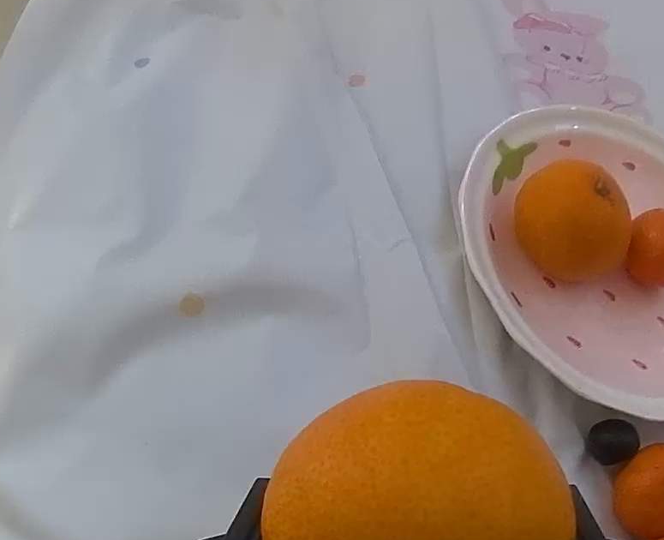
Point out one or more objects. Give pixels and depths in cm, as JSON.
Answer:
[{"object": "orange", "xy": [418, 529], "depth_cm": 7.1}]

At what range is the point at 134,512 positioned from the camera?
17.6 centimetres

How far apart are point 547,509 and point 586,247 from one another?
0.176 m

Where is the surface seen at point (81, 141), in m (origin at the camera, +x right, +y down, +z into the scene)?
(-0.138, -0.074, 0.262)

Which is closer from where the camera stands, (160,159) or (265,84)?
(160,159)

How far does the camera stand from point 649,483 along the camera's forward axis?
0.596 feet

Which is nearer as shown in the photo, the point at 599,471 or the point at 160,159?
the point at 599,471

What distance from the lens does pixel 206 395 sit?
20.2 centimetres

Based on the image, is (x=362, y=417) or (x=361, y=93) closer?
(x=362, y=417)

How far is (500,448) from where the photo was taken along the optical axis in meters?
0.081

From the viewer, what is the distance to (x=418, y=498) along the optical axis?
0.073 meters

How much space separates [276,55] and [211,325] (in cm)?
17.8

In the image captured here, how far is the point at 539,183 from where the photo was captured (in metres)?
0.240

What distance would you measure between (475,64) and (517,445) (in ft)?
0.975

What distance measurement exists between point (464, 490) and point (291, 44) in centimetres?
29.9

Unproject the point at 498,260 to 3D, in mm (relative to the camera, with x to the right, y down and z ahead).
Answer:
(82, -6, 253)

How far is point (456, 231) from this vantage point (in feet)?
0.837

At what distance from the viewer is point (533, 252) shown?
24.2 centimetres
